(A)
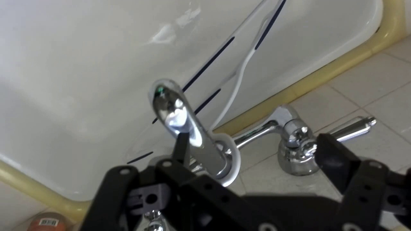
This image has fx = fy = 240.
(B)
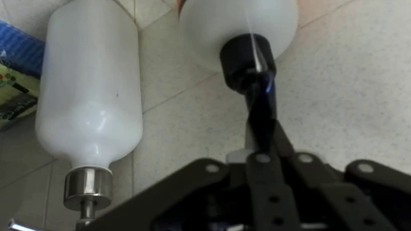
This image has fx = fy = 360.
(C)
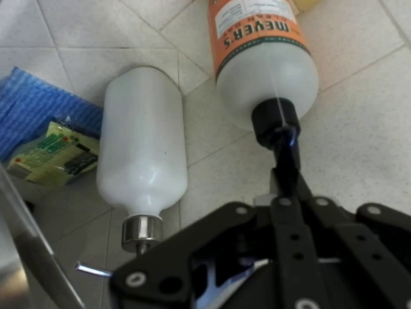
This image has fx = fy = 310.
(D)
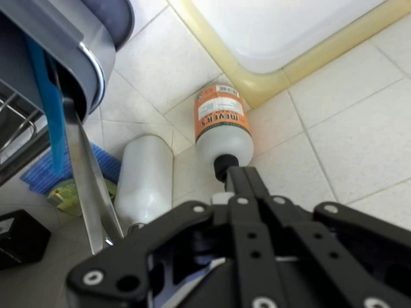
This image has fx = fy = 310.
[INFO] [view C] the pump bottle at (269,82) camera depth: 0.184 m
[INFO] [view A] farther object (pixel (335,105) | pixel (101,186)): pixel (335,105)
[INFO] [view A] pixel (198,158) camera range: 0.243 m
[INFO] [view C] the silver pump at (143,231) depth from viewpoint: 0.241 m
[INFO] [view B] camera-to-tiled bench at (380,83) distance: 0.194 m
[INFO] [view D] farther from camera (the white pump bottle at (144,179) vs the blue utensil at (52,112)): the white pump bottle
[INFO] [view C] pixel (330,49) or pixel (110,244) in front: pixel (330,49)
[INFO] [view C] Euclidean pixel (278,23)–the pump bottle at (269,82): 0.043 m
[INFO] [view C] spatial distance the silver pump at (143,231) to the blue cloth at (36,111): 0.197 m
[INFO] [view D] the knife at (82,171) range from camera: 0.257 m
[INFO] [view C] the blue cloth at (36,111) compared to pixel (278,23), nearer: pixel (278,23)
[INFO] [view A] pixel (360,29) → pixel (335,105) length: 0.153 m
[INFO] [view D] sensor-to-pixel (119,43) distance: 0.334 m
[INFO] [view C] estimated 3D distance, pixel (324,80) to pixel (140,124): 0.153 m
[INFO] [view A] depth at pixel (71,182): 0.500 m
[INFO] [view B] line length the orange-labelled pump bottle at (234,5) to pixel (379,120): 0.094 m
